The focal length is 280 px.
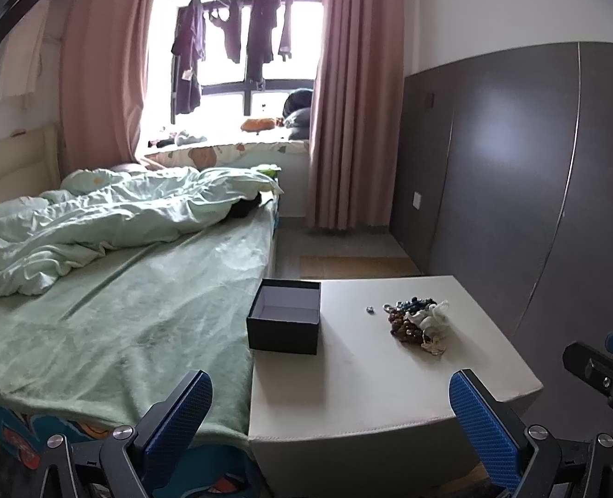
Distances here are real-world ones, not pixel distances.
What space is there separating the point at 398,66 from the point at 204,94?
6.093 feet

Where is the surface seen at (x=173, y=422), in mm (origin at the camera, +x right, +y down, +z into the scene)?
(-46, 55, 74)

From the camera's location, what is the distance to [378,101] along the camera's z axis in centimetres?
162.5

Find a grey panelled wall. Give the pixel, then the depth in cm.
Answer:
(557, 197), 56.2 cm

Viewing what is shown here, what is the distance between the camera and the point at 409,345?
41.0 centimetres

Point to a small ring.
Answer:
(370, 310)

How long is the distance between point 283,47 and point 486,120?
1.620m

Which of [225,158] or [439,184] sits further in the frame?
[225,158]

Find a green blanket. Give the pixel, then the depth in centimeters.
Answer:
[95,317], 44.2 centimeters

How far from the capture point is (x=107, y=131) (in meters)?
1.556

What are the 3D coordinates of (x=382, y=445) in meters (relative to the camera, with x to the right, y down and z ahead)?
(0.091, 0.240, 0.281)

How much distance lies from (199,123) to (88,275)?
2385 mm

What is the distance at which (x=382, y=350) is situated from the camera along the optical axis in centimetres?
40.3

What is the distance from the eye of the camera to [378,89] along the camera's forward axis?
1596 mm

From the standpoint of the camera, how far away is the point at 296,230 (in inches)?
79.95

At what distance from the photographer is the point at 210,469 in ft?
0.897

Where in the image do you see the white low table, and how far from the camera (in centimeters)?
(373, 396), 32.1 centimeters

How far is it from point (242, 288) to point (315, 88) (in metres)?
1.531

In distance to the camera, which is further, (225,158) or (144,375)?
(225,158)

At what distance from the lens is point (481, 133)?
0.921 metres
